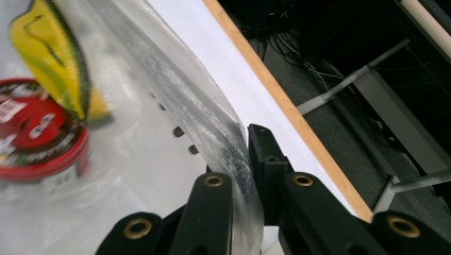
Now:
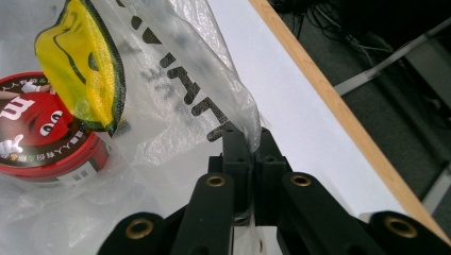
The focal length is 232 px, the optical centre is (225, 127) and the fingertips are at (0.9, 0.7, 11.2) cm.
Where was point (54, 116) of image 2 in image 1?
[45, 120]
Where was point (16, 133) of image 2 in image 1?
[6, 134]
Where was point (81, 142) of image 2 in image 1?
[70, 146]
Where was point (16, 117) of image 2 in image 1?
[7, 119]
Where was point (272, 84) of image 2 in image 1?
[243, 100]
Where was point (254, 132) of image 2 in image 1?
[243, 133]
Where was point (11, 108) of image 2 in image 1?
[1, 111]
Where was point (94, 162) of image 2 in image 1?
[78, 166]
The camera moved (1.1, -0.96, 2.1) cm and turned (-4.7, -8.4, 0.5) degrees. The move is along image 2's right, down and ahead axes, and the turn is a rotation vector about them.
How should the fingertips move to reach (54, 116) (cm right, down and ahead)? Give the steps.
In image 1: (45, 120)
Lens distortion: small
Without the rotation = (45, 120) rotated by (4.7, 8.4, -0.5) degrees = (93, 104)
Disparity in x = 93 - 54 = 39 px
Pixels from centre = 93 - 225 = -132 px
Depth = (focal length × move right - pixels from centre × move ahead) / disparity = (232 × 1.1 - (-132) × 2.1) / 39 = (255.2 - (-277.2)) / 39 = 532.4 / 39 = 13.7 cm
Right of the camera = (x - centre x) × depth / focal length = (54 - 225) × 13.7 / 232 = -10.1 cm
Down from the camera = (y - centre y) × depth / focal length = (116 - 127) × 13.7 / 232 = -0.6 cm
From the fingertips = (right, down, depth) - fingertips = (-10.1, -0.6, 13.7) - (0.9, 0.7, 11.2) = (-11.0, -1.3, 2.5) cm
Between the fingers? no
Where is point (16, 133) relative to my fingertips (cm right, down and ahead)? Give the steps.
In image 1: (6, 134)
Lens distortion: small
Without the rotation = (6, 134) rotated by (4.7, 8.4, -0.5) degrees = (63, 117)
Disparity in x = 63 - 16 = 47 px
Pixels from centre = 63 - 225 = -162 px
Depth = (focal length × move right - pixels from centre × move ahead) / disparity = (232 × 1.1 - (-162) × 2.1) / 47 = (255.2 - (-340.2)) / 47 = 595.4 / 47 = 12.7 cm
Right of the camera = (x - centre x) × depth / focal length = (16 - 225) × 12.7 / 232 = -11.4 cm
Down from the camera = (y - centre y) × depth / focal length = (133 - 127) × 12.7 / 232 = 0.3 cm
From the fingertips = (right, down, depth) - fingertips = (-11.4, 0.3, 12.7) - (0.9, 0.7, 11.2) = (-12.3, -0.4, 1.5) cm
Between the fingers? no
